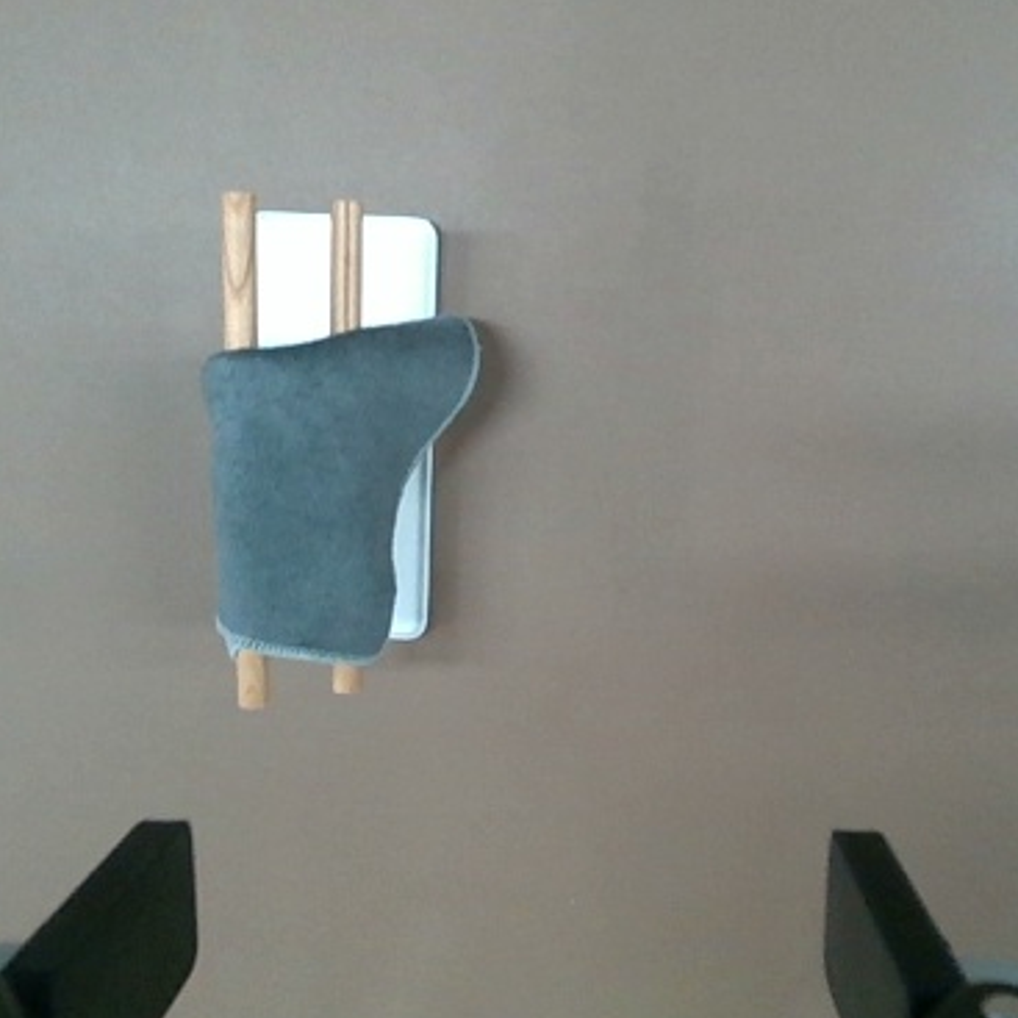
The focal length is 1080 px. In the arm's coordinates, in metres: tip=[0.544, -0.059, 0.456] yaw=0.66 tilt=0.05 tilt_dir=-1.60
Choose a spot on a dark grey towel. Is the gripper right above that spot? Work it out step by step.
Dark grey towel: pixel (325, 423)
Where the gripper would land: (589, 493)
Error right in the picture: about -0.118 m
Error up in the picture: about 0.051 m
Picture right, in the arm's axes = (cos(yaw), sin(yaw)) = (cos(0.66), sin(0.66)) = (0.790, 0.613)
Picture up, in the arm's axes = (-sin(yaw), cos(yaw)) = (-0.613, 0.790)
Move = error right * picture right + error up * picture up = -0.118 * (0.790, 0.613) + 0.051 * (-0.613, 0.790) = (-0.124, -0.032) m
New position = tip + move = (0.544, -0.059) + (-0.124, -0.032) = (0.420, -0.091) m
Distance to move = sqrt((-0.124)^2 + (-0.032)^2) = 0.128 m
Lined up (within 0.02 m)? 0.128 >= 0.02, so no
